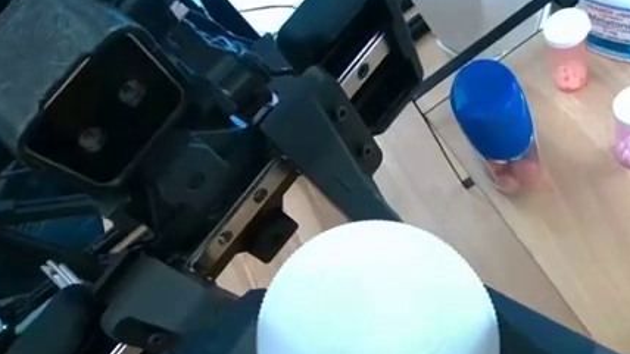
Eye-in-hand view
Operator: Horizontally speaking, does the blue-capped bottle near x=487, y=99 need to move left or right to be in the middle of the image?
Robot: left
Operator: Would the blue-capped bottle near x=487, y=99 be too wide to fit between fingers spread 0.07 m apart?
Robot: no
